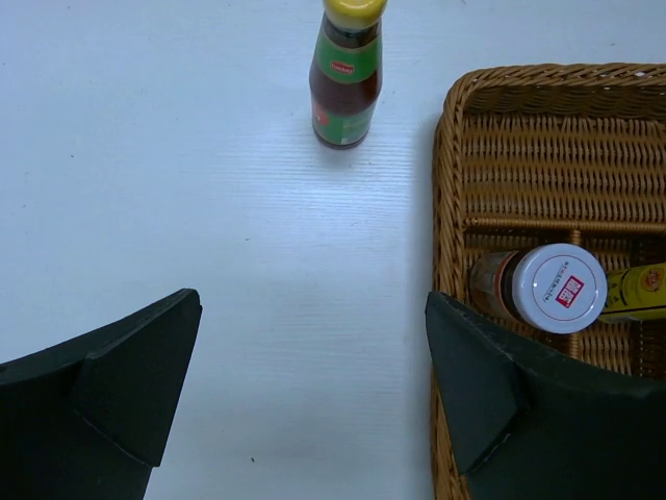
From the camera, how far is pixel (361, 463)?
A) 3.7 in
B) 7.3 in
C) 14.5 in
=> C
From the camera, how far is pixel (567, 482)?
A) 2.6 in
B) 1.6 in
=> A
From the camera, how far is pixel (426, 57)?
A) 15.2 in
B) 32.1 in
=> A
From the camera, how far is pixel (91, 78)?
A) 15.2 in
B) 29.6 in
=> A
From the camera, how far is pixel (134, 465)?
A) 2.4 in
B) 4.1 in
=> B
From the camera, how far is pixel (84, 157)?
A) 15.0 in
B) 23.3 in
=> A
